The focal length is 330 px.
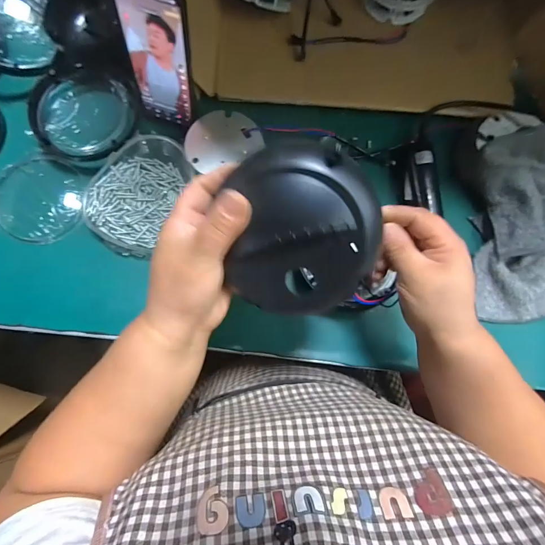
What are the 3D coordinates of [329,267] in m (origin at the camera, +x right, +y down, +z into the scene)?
(0.041, -0.003, 0.240)

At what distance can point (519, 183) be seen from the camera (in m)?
0.42

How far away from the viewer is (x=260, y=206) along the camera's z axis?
0.752 feet

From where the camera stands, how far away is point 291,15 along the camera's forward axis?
0.50 m

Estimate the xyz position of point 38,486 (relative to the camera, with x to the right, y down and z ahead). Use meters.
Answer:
(-0.189, 0.172, 0.252)

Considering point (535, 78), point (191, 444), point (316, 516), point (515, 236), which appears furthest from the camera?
point (535, 78)

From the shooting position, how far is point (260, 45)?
48.8 centimetres

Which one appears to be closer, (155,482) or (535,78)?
(155,482)

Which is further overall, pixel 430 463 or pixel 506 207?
pixel 506 207

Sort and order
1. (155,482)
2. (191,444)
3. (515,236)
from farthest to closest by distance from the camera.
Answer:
(515,236) → (191,444) → (155,482)

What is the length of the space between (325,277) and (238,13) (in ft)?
1.51

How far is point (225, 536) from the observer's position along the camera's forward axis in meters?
0.19

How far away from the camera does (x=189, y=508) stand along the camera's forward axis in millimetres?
210

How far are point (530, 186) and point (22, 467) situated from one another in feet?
2.00

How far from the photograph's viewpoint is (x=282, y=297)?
0.864ft

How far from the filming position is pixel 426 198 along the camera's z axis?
436mm

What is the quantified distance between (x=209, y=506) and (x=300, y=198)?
0.21 m

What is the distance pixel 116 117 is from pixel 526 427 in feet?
1.91

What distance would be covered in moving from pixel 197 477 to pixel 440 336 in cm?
22.7

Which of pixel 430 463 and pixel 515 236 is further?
pixel 515 236

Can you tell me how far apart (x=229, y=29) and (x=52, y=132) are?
11.52 inches

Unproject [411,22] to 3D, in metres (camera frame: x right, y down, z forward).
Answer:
(0.208, -0.377, 0.510)

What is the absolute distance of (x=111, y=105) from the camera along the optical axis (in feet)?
1.50
